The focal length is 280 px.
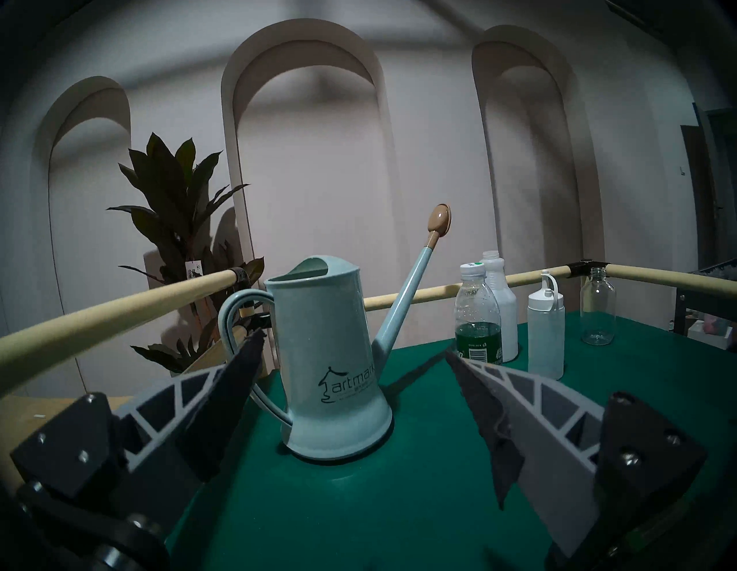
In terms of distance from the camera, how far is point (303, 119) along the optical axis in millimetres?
1445

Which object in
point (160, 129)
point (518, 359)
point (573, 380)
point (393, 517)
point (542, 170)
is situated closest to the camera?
point (393, 517)

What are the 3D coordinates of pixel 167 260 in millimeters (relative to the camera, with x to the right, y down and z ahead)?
(-780, -94, 1044)

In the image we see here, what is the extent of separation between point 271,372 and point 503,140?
5.980 ft

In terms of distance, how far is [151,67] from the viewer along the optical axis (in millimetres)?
1121

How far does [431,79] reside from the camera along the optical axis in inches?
51.89

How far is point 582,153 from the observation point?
1574 millimetres

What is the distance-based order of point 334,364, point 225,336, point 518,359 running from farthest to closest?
point 518,359, point 334,364, point 225,336

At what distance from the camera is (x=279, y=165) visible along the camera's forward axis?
1.459 m

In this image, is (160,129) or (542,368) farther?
(160,129)

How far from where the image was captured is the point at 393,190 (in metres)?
1.478

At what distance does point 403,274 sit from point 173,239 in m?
1.109

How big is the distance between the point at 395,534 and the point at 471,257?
1.404 meters

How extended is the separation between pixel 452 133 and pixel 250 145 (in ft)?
3.494

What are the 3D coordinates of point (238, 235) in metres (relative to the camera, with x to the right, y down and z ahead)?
(-0.584, -0.228, 1.285)

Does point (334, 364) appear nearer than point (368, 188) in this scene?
Yes

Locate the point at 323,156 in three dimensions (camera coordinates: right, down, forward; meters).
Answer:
(-0.211, -0.690, 1.477)

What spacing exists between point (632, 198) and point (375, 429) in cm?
228.0

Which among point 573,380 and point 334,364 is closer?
point 334,364

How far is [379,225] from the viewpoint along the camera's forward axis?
1.546 meters

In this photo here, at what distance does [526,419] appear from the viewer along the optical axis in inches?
2.65

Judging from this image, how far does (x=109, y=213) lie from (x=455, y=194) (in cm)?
189.3

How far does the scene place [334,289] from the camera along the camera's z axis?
0.286 m
